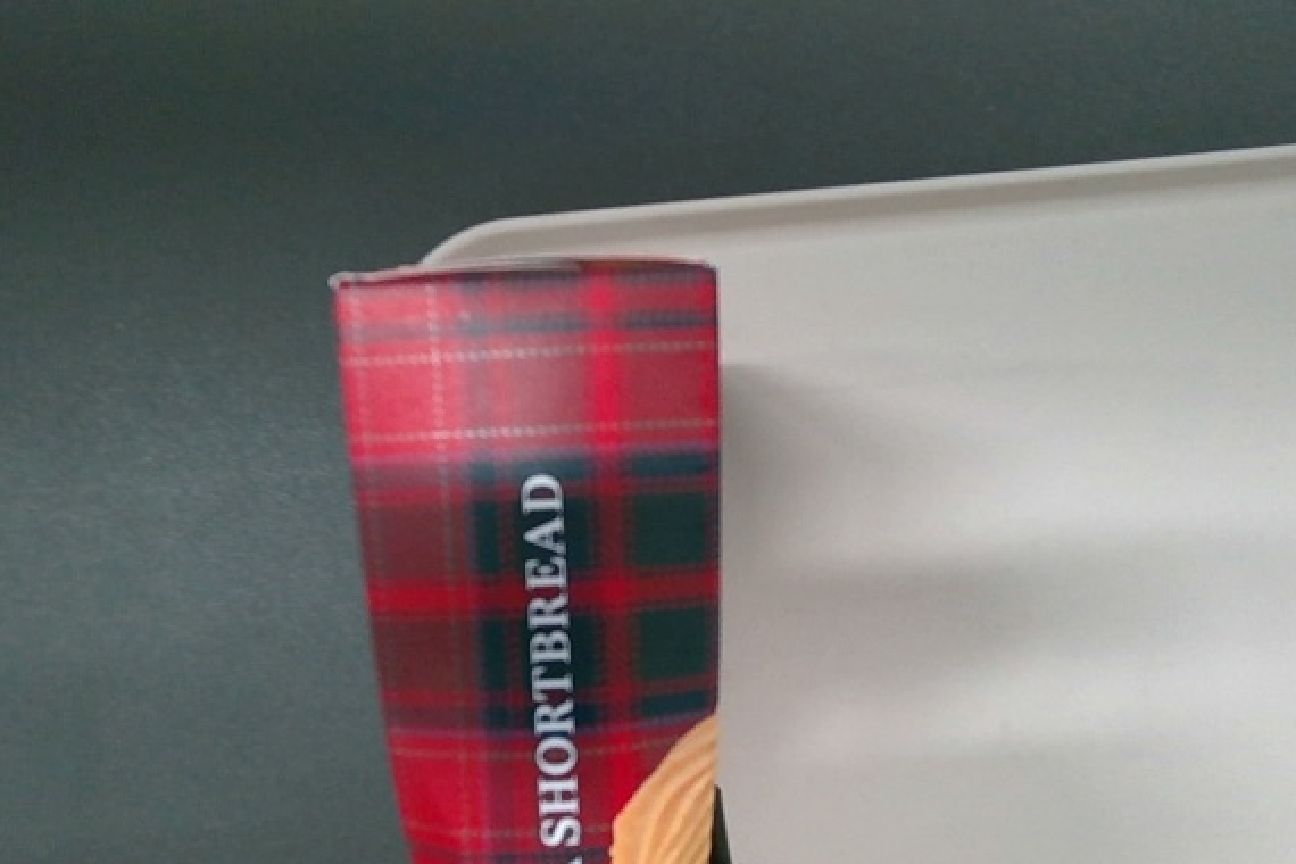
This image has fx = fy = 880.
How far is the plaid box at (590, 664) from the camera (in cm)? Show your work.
Actual size ≈ 3.7 cm
Endpoints: (381, 671), (715, 660)
Apparent size = sqrt((715 - 381)^2 + (671 - 660)^2) = 334 px
Distance = focal length * actual size / apparent size = 880 * 3.7 / 334 = 9.7 cm
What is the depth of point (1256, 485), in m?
0.233
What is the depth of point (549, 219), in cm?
22.1
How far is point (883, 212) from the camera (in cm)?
22.8
